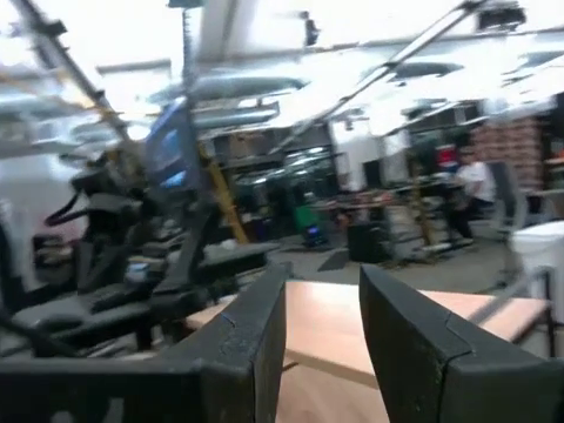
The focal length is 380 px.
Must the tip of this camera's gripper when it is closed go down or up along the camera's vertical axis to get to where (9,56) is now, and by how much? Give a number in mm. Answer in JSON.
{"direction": "up", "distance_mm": 1472}

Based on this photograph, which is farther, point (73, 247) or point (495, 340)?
point (73, 247)

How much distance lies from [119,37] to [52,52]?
0.610 meters

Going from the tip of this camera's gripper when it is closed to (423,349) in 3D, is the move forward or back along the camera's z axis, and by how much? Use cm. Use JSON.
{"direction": "back", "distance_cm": 4.3}

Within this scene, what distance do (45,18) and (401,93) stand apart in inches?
164.35

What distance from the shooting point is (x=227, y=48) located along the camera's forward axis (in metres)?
4.135

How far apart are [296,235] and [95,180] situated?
4910 millimetres

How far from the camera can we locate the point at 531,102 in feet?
15.296

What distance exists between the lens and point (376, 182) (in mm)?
5271

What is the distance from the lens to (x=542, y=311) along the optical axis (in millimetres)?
341

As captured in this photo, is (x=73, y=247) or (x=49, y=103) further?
(x=49, y=103)

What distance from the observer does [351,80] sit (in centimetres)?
510.8

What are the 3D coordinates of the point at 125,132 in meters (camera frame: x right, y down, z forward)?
(-1.784, -0.904, 4.353)

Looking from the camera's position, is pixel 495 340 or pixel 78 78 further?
pixel 78 78

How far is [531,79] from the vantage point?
15.196 ft

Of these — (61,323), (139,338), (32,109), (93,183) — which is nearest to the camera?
(93,183)

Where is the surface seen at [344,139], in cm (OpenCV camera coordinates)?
(90.4, -103.4, 541.6)

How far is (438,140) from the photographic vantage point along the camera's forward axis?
5005mm

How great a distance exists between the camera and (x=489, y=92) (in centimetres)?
480.2

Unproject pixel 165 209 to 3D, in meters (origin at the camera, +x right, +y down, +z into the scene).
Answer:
(-0.214, -0.003, 0.700)

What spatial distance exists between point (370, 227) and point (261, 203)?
5.339 feet

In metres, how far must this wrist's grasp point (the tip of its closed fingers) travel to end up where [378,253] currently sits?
4.716

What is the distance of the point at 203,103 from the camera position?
501.0cm

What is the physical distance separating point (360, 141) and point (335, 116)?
1.642ft

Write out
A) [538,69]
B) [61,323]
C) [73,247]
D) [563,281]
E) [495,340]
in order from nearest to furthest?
1. [495,340]
2. [73,247]
3. [61,323]
4. [563,281]
5. [538,69]

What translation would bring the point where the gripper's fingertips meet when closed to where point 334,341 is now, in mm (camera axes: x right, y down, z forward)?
(38, 106, 255)

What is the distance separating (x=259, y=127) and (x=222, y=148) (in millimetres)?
604
